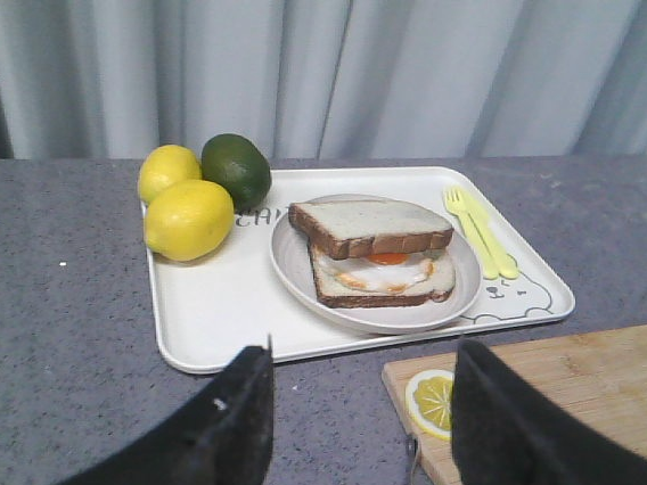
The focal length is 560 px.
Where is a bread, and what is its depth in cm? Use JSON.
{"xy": [358, 228], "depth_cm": 48.8}
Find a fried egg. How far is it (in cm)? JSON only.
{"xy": [388, 273], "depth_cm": 49.3}
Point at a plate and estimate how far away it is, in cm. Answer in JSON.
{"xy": [289, 255], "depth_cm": 53.1}
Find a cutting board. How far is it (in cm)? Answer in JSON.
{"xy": [645, 386], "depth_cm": 45.3}
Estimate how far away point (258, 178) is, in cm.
54.5
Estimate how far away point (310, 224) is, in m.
0.499
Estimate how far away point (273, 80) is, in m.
0.618
